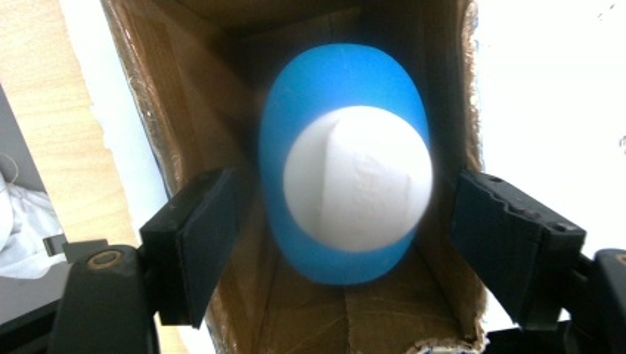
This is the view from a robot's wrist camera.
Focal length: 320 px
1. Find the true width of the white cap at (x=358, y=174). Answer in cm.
3.2 centimeters
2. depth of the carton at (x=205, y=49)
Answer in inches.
6.1 inches
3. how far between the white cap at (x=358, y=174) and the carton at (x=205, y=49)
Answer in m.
0.122 meters
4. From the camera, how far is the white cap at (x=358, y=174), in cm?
6.8 centimeters
